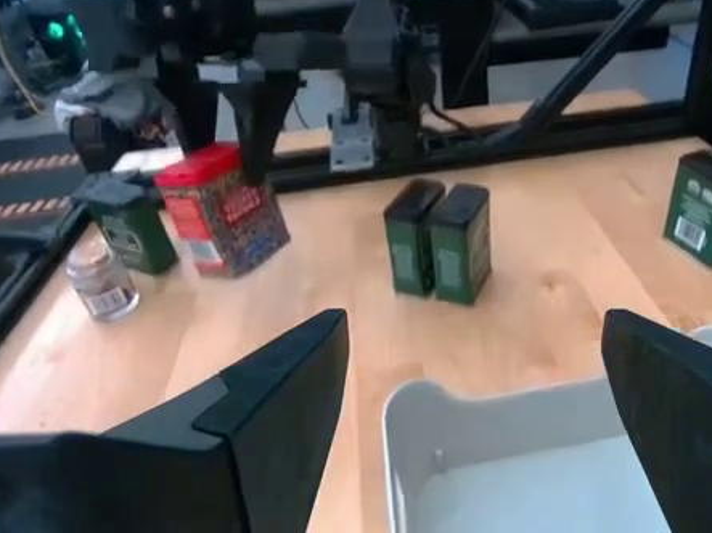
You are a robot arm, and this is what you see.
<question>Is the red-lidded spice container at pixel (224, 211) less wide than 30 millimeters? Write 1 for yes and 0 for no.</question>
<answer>0</answer>
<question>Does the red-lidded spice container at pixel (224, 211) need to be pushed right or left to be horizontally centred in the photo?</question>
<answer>right</answer>
